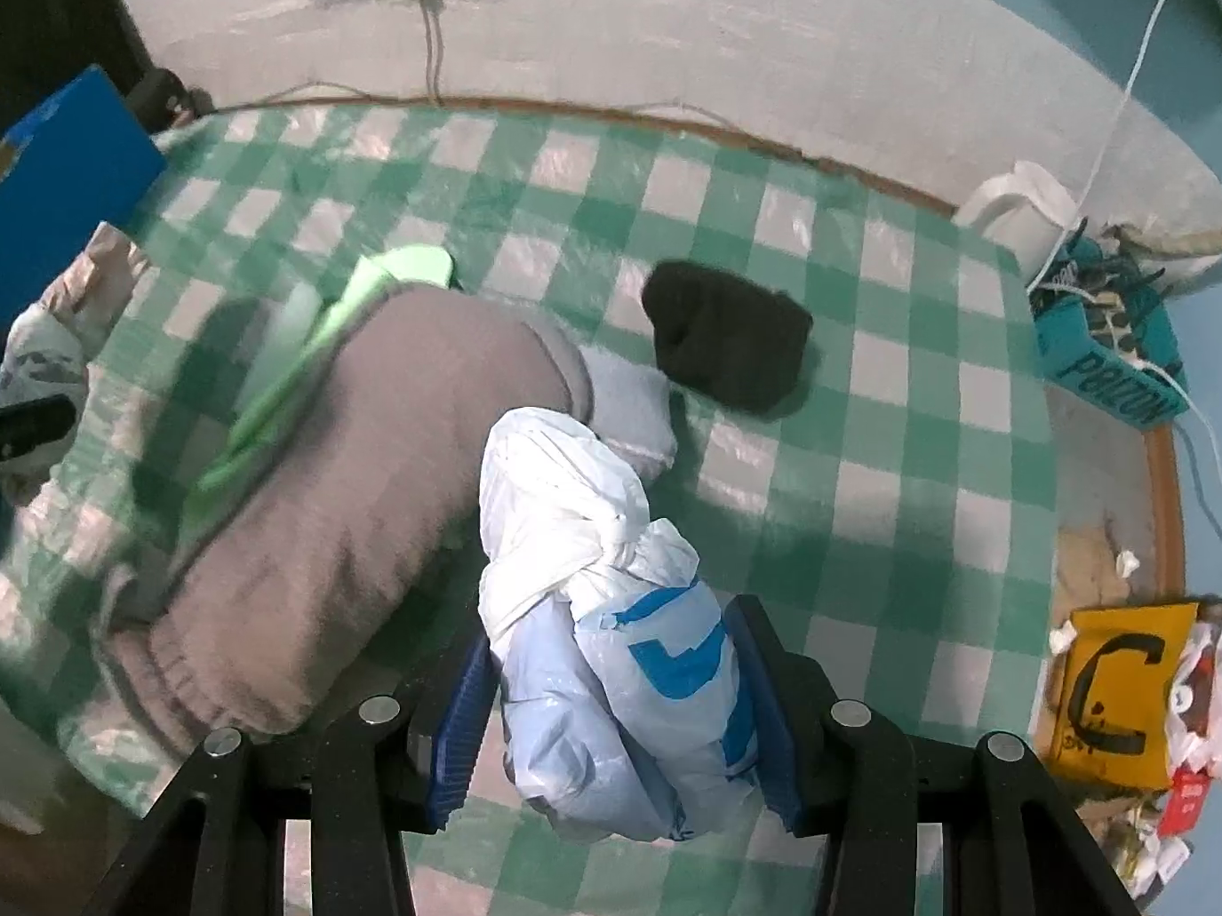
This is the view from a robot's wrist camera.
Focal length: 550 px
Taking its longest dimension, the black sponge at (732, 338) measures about 7 cm.
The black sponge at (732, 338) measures 5 cm across.
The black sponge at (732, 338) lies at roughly 20 cm from the camera.
